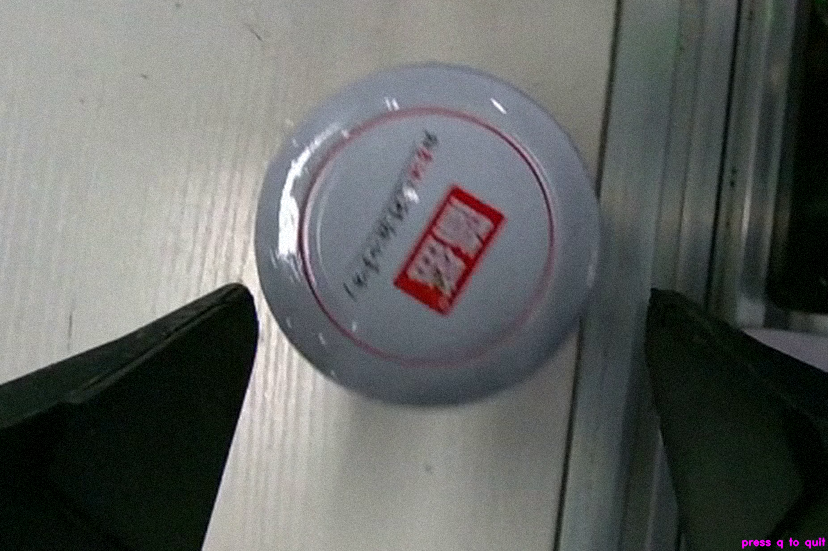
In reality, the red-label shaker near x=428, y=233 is 6.0 cm wide.
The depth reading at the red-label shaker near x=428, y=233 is 11.9 cm.
